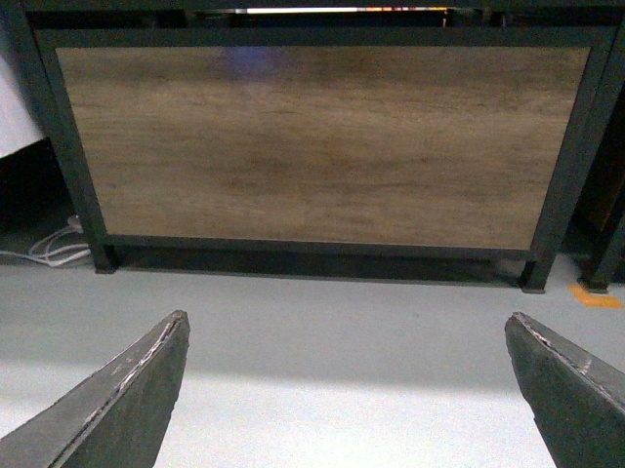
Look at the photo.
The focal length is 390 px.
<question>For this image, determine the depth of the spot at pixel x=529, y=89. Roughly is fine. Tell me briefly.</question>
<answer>The depth of the spot at pixel x=529, y=89 is 693 millimeters.</answer>
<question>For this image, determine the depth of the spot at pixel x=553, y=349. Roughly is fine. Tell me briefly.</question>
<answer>The depth of the spot at pixel x=553, y=349 is 82 millimeters.</answer>
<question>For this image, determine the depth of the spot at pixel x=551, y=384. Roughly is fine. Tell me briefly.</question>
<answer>The depth of the spot at pixel x=551, y=384 is 83 millimeters.</answer>
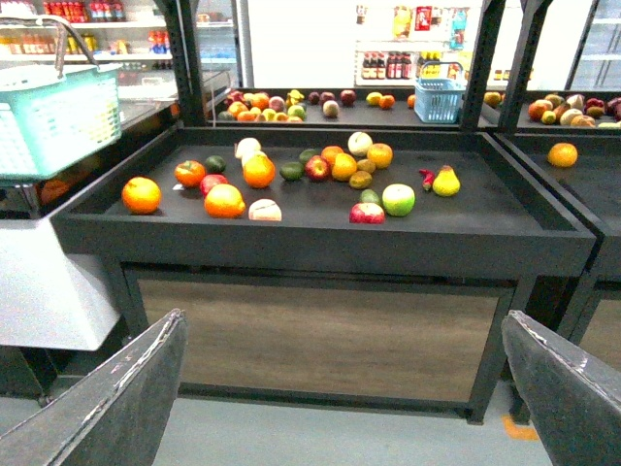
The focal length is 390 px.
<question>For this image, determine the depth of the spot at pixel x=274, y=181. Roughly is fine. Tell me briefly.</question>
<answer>The depth of the spot at pixel x=274, y=181 is 1104 millimeters.</answer>
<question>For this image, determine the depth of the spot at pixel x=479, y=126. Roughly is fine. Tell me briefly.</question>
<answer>The depth of the spot at pixel x=479, y=126 is 1301 millimeters.</answer>
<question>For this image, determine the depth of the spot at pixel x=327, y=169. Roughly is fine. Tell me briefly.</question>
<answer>The depth of the spot at pixel x=327, y=169 is 1084 millimeters.</answer>
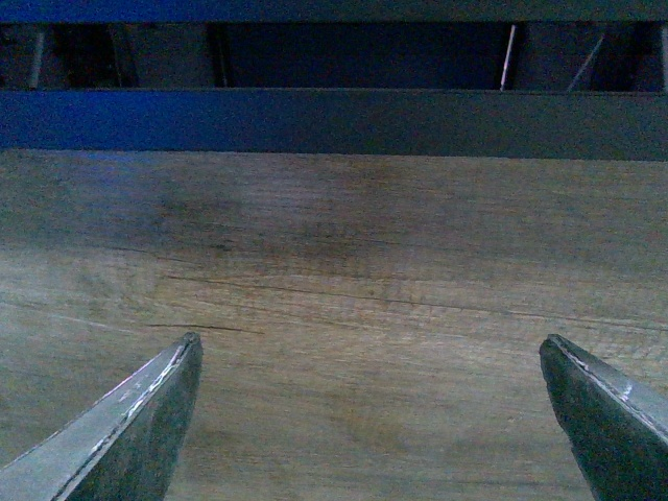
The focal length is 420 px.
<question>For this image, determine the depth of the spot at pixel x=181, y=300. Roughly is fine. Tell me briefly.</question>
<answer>The depth of the spot at pixel x=181, y=300 is 257 millimeters.</answer>
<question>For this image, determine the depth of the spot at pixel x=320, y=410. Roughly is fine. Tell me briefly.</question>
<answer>The depth of the spot at pixel x=320, y=410 is 291 millimeters.</answer>
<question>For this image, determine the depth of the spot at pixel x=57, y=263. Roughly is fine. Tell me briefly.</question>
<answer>The depth of the spot at pixel x=57, y=263 is 252 millimeters.</answer>
